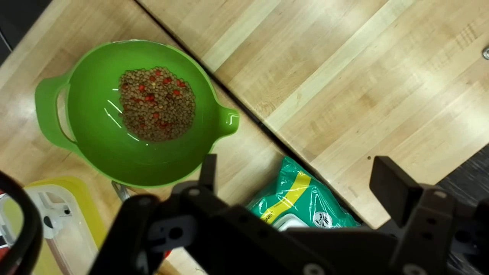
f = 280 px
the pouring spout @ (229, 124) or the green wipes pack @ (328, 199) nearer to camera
the pouring spout
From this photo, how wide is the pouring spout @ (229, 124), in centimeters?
2.5 centimeters
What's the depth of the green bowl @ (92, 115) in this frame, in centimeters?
36.9 centimeters
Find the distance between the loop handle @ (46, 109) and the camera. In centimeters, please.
33.4 centimeters
